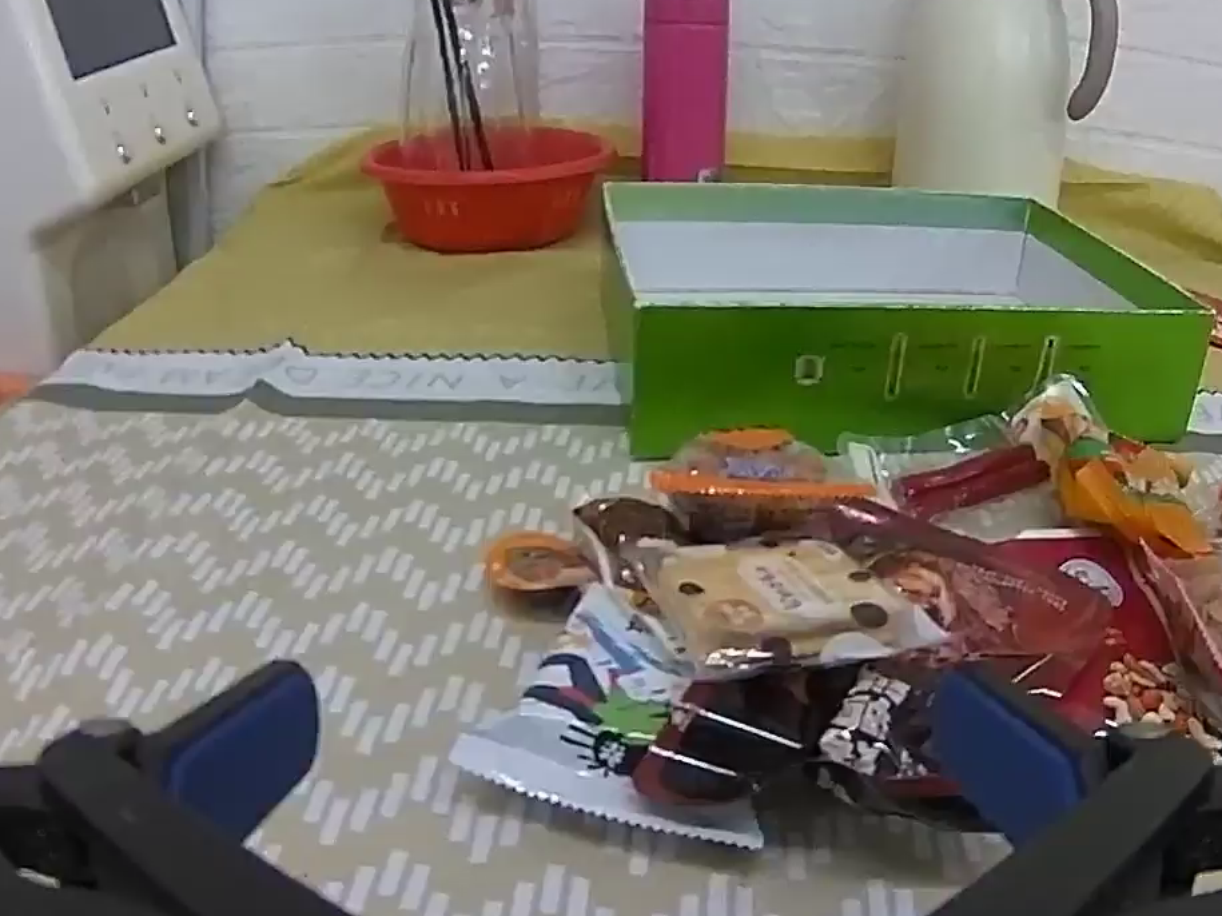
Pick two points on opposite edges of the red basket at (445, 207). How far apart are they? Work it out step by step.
Real span ~ 14.2 cm
Edge pixels: (389, 200), (593, 181)
Apparent span = sqrt((593 - 389)**2 + (200 - 181)**2) = 205 px
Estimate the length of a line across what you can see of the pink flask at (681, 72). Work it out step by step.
Real span ~ 6.3 cm
Edge pixels: (643, 72), (729, 74)
Apparent span = sqrt((729 - 643)**2 + (74 - 72)**2) = 86 px
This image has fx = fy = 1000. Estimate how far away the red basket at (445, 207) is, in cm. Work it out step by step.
Distance from the camera = focal length * real span / apparent span = 1000 * 14.2 / 205 = 69.3 cm
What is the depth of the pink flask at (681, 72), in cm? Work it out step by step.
Distance from the camera = focal length * real span / apparent span = 1000 * 6.3 / 86 = 73.3 cm
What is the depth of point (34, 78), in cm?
54.7
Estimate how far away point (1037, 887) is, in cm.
6.6
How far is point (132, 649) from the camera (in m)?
0.300
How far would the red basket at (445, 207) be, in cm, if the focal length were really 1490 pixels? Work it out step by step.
Distance from the camera = focal length * real span / apparent span = 1490 * 14.2 / 205 = 103.2 cm
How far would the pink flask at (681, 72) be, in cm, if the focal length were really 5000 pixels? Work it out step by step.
Distance from the camera = focal length * real span / apparent span = 5000 * 6.3 / 86 = 366.3 cm
